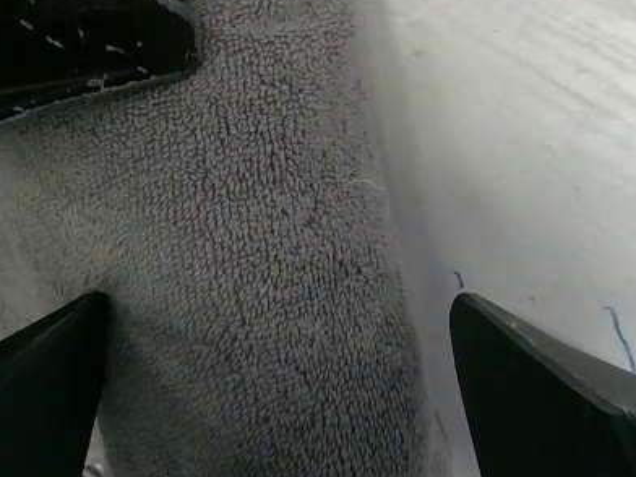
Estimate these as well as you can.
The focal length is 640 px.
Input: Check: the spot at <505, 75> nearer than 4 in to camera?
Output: Nope.
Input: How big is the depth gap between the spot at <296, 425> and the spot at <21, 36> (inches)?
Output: 1.1
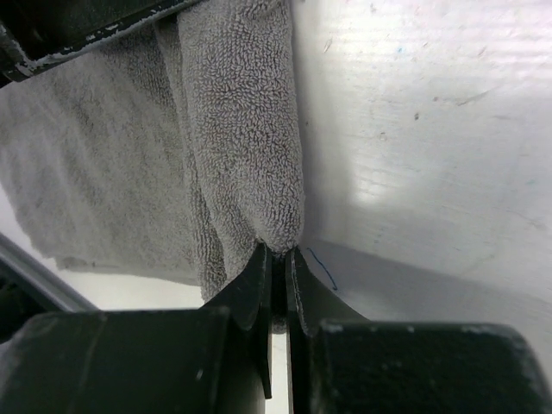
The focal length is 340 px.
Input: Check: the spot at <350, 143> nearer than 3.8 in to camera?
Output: Nope.
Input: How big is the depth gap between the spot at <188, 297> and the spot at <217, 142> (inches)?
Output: 3.6
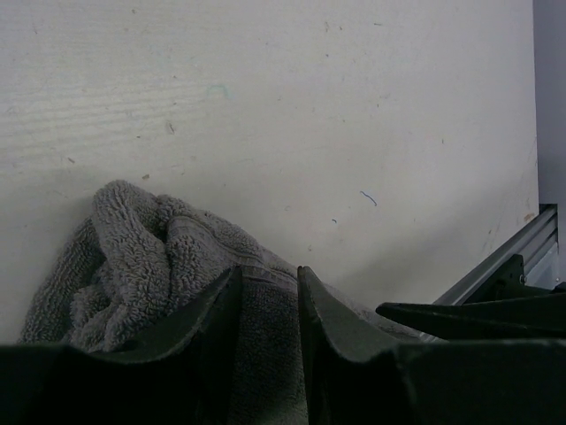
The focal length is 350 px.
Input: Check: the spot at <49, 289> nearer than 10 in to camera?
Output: Yep.
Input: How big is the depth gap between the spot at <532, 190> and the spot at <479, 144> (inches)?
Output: 5.2
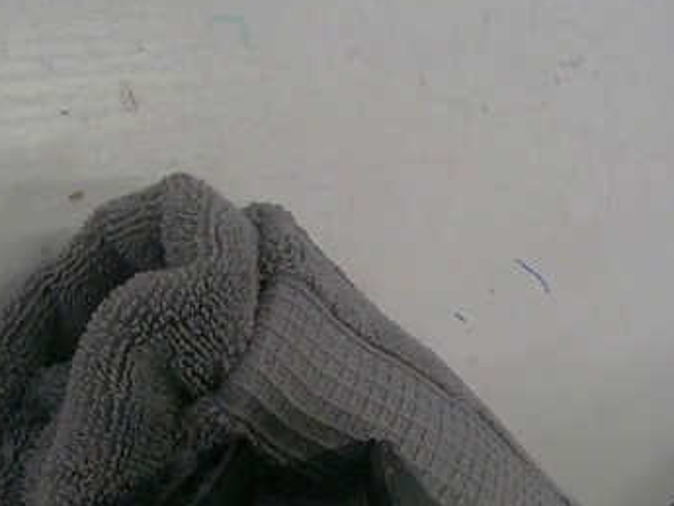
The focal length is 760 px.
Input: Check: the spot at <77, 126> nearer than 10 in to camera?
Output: Yep.
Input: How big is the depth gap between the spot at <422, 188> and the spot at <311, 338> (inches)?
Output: 4.6
